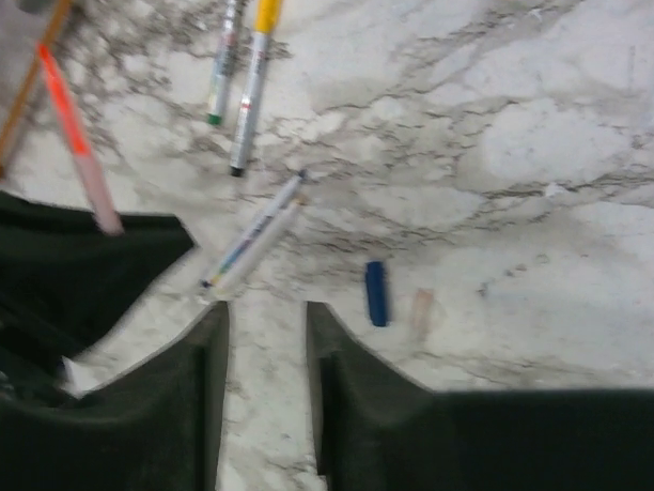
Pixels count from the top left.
the surface at x=607, y=193 / the surface at x=131, y=255 distance:
23.8 cm.
Euclidean the surface at x=561, y=174–the surface at x=567, y=133:
2.1 cm.
farther from lens, the surface at x=131, y=255 or the surface at x=569, y=439:
The surface at x=131, y=255.
